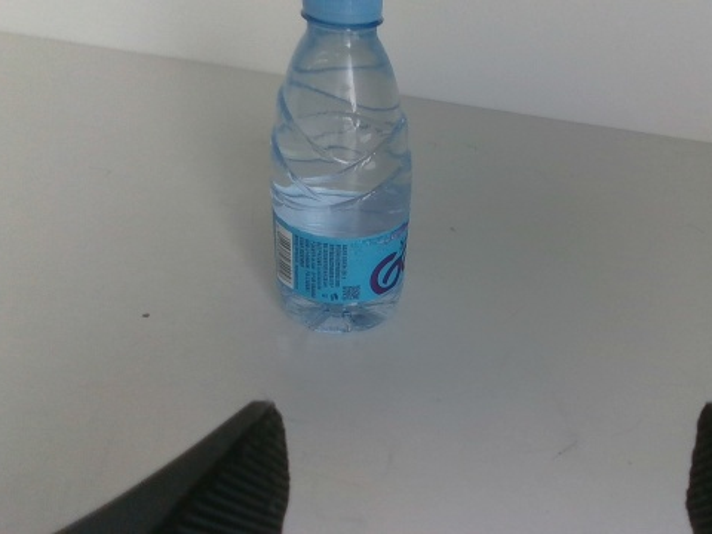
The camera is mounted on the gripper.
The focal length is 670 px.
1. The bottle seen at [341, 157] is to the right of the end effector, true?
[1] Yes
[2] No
2
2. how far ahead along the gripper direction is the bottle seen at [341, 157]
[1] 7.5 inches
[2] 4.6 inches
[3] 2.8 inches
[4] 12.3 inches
1
